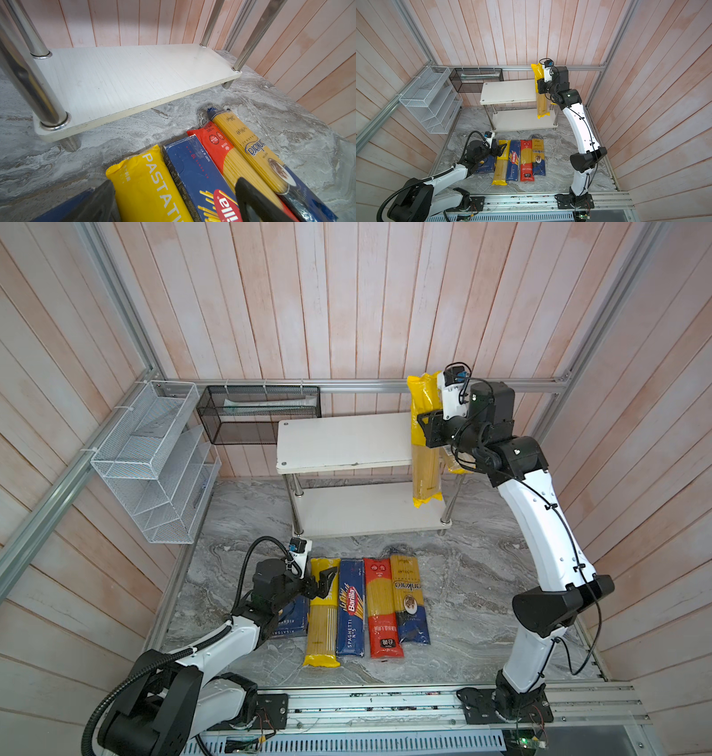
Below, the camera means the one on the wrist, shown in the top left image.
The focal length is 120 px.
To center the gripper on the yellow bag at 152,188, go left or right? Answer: left
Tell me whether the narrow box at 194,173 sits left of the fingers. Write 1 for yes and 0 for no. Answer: 0
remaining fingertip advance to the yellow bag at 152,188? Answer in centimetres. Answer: 4.9 cm more.
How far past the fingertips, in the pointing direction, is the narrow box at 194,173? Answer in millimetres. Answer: The narrow box at 194,173: 70 mm.
